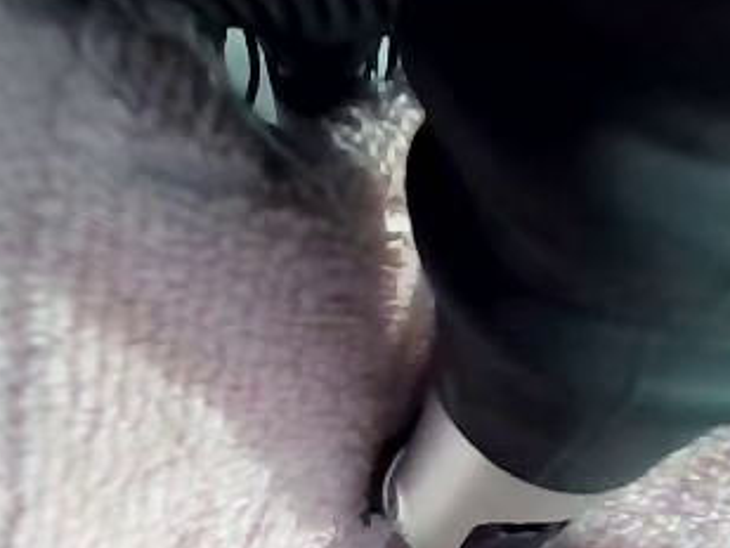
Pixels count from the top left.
the point at (x=610, y=431) observed depth: 8 cm.
the point at (x=549, y=216) camera depth: 7 cm.
depth at the point at (x=613, y=383): 8 cm.
Euclidean distance the point at (x=610, y=431) to the point at (x=629, y=253): 3 cm.
